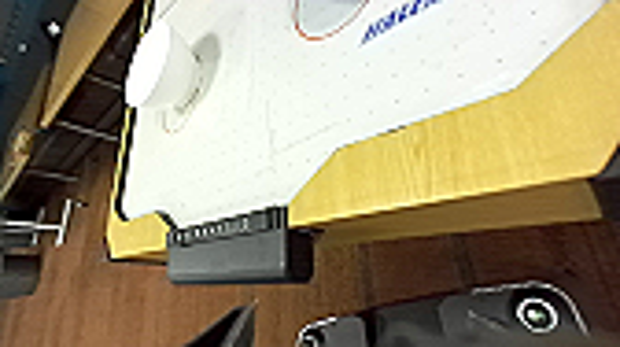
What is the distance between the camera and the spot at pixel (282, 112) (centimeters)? ~39 cm
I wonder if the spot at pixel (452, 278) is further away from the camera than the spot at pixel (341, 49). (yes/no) yes
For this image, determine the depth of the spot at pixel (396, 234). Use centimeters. ~33 cm
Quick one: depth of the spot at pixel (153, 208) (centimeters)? ~57 cm
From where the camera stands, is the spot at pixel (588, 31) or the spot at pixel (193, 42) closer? the spot at pixel (588, 31)
